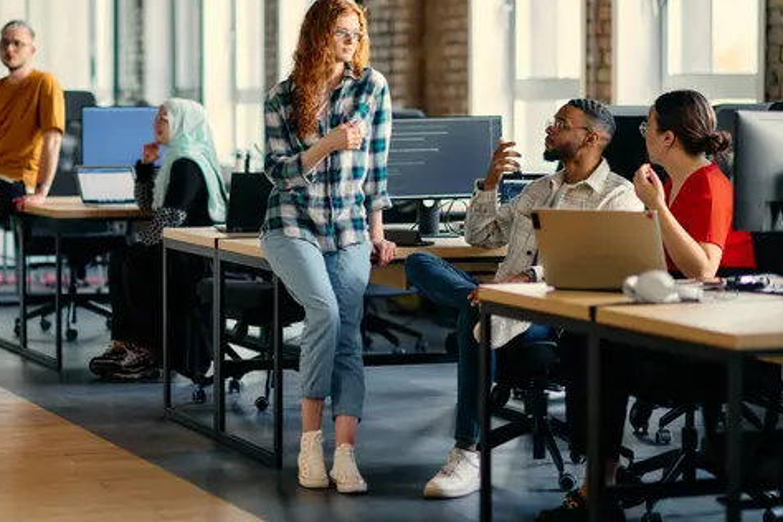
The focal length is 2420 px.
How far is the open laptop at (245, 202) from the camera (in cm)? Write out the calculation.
Edge pixels: (252, 172), (245, 232)
Actual span ≈ 20.3 cm
Apparent span = √((252 - 245)² + (232 - 172)²) = 60 px
Distance from the camera = focal length · actual span / apparent span = 2420 · 20.3 / 60 = 818.8 cm
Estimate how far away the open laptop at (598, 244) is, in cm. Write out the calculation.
Edge pixels: (537, 248), (664, 252)
Actual span ≈ 29.1 cm
Apparent span = √((664 - 537)² + (252 - 248)²) = 127 px
Distance from the camera = focal length · actual span / apparent span = 2420 · 29.1 / 127 = 554.5 cm
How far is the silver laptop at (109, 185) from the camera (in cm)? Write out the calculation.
Edge pixels: (78, 185), (134, 185)
Actual span ≈ 24.9 cm
Apparent span = 134 - 78 = 56 px
Distance from the camera = focal length · actual span / apparent span = 2420 · 24.9 / 56 = 1076.0 cm
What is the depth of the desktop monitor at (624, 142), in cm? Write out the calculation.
Edge pixels: (629, 106), (628, 179)
Actual span ≈ 24.3 cm
Apparent span = √((629 - 628)² + (179 - 106)²) = 73 px
Distance from the camera = focal length · actual span / apparent span = 2420 · 24.3 / 73 = 805.6 cm
